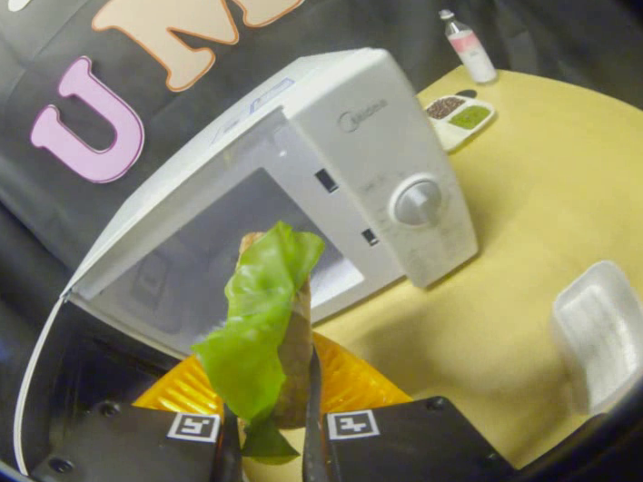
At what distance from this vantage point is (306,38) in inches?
18.59

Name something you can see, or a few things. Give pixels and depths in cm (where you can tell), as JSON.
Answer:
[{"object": "food", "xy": [262, 317]}, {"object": "microwave", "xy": [376, 152], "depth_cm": 19.3}, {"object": "two-part dish", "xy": [458, 118], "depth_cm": 46.8}, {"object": "small bottle", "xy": [469, 45], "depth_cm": 41.2}, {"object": "white tray", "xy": [602, 335]}, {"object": "table", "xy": [558, 189]}]

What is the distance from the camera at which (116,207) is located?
0.625 meters

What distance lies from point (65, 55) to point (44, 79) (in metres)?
0.094

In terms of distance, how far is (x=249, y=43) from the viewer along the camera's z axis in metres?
0.450

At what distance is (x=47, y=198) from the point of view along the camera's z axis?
0.538 m

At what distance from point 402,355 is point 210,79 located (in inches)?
24.92

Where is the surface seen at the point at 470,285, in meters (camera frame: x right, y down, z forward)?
(0.169, 0.059, 0.294)

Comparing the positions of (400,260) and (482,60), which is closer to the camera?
(400,260)

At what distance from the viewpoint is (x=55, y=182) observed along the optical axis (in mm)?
521

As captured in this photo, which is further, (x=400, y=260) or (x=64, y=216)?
(x=64, y=216)

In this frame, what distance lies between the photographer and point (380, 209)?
0.749 ft

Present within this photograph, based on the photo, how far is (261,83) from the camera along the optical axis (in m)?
0.516

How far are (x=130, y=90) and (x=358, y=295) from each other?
628 mm

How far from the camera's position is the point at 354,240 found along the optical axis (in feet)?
0.904

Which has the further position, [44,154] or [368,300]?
[44,154]

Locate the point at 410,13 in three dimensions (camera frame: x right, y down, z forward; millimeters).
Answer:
(257, -596, 468)

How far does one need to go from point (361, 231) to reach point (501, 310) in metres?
0.179
